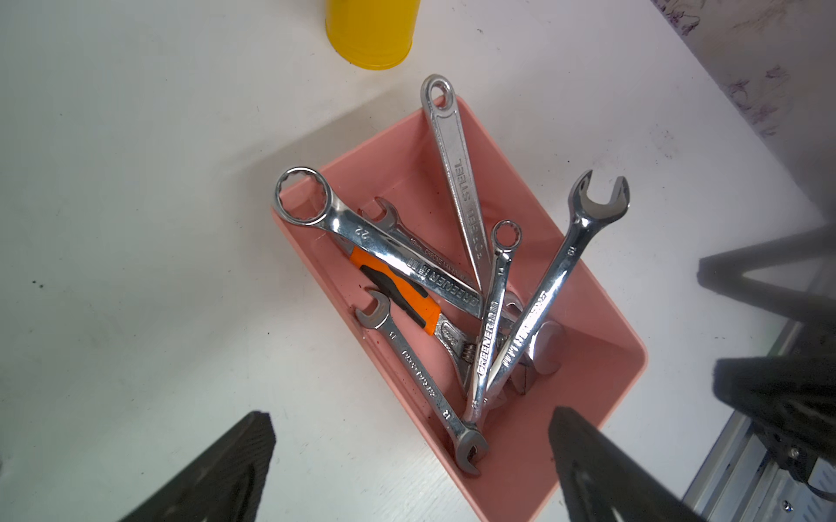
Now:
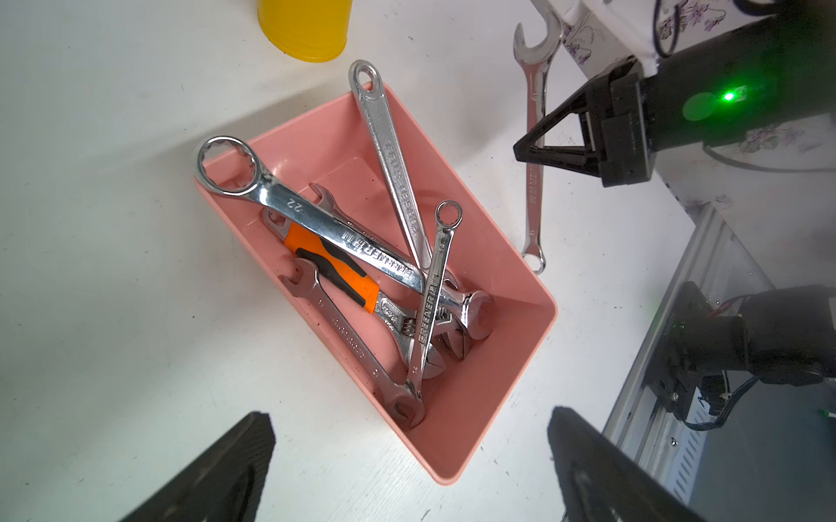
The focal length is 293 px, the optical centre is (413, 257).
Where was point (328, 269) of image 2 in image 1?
[391, 288]
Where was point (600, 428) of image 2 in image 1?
[688, 479]
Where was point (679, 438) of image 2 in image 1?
[796, 502]
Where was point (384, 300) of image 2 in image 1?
[445, 323]
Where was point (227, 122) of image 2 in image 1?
[296, 139]
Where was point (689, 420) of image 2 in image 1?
[811, 483]
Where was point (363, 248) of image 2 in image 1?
[426, 274]
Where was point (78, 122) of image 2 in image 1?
[174, 149]
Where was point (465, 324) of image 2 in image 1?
[531, 356]
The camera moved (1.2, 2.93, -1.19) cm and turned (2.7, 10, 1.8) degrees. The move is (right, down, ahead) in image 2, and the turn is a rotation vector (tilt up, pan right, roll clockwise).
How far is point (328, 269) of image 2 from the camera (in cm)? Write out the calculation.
In image 1: (391, 288)
Lens distortion: small
Without the rotation = (391, 288) rotated by (-2.7, -10, -1.8) degrees = (339, 305)
Shift in y = 305 − 269 = 36 px
Pixels from centre = 305 − 257 = 48 px
Depth = (focal length × move down − pixels from centre × move ahead) / shift = (293 × 2.93 − 48 × (-1.19)) / 36 = (858.49 − (-57.12)) / 36 = 915.61 / 36 = 25.4 cm
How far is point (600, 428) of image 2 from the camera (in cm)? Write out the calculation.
In image 1: (688, 479)
Lens distortion: small, but non-square pixels can throw off triangulation
Depth ≈ 33.4 cm
